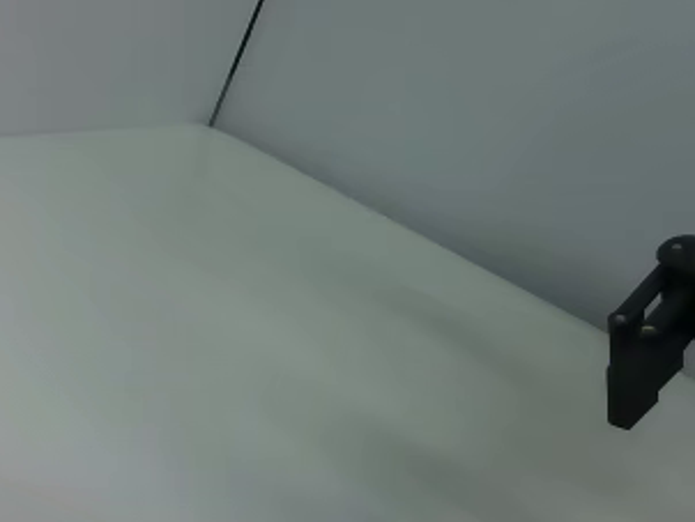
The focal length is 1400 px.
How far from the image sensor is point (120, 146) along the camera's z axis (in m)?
0.81

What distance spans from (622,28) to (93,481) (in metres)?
0.49

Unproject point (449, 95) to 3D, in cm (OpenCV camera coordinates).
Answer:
(6.3, -10.3, 87.7)

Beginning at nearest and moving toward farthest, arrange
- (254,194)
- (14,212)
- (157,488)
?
(157,488), (14,212), (254,194)

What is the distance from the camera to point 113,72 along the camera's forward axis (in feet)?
2.61

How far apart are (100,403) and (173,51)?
15.13 inches

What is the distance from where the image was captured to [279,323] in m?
0.65

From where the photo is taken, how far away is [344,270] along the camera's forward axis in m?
0.77

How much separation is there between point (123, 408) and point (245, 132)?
451mm

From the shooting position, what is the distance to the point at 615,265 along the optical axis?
85.9 centimetres

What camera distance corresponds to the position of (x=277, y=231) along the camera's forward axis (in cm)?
78.0

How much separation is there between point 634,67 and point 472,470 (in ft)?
1.10

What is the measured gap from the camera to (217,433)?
0.52 meters

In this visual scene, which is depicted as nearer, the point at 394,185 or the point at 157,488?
the point at 157,488

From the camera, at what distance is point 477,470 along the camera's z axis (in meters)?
0.59

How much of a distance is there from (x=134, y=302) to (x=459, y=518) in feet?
0.55

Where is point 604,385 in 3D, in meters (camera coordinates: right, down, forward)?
(0.137, 0.067, 0.765)

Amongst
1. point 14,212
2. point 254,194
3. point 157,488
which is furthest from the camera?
point 254,194

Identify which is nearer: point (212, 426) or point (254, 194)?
point (212, 426)

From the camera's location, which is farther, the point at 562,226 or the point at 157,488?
the point at 562,226

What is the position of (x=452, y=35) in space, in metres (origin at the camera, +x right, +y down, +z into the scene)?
(0.064, -0.138, 0.870)

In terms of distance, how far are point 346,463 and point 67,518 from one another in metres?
0.14

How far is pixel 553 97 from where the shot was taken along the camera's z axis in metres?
0.85
